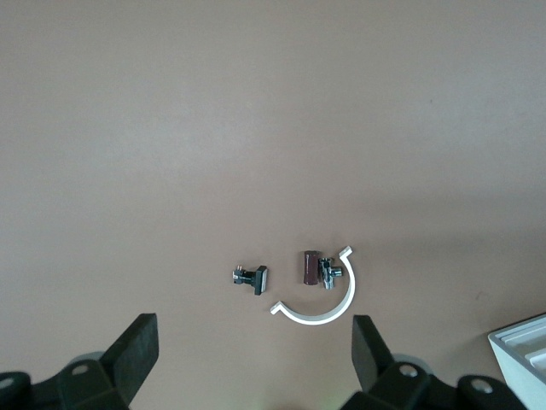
Using depth, how far is the spot at (406, 101) from the small clip located at (328, 273)? [centimetres] Answer in JSON.
Answer: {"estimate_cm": 34.9}
Q: distance between the spot at (46, 219) and the spot at (398, 184)? [centimetres] Answer in JSON.
Answer: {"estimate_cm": 70.1}
What's the distance from my viewpoint to the small clip located at (328, 273)? [centimetres] Answer in JSON.
Answer: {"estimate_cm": 63.1}
What distance separates the spot at (344, 123) from the camera? [centimetres] Answer in JSON.
Answer: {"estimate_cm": 61.0}
Give the depth of the spot at (398, 184) relative to the camera. [centimetres] Answer in JSON.
Answer: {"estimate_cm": 61.9}
